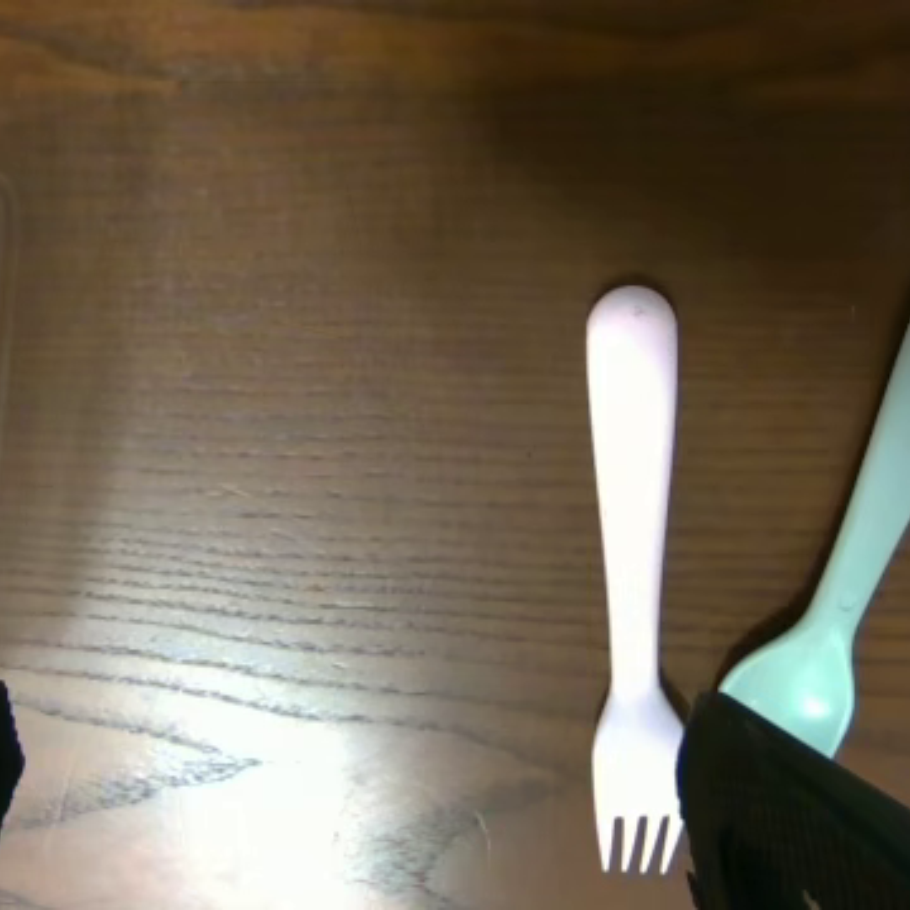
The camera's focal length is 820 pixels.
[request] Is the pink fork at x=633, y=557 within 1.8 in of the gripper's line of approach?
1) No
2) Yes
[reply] 1
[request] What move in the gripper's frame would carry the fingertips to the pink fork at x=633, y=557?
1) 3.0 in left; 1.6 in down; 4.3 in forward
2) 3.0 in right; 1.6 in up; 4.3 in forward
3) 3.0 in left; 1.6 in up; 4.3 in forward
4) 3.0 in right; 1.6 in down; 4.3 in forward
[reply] 4
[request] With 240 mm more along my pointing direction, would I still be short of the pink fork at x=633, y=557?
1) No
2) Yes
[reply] 1
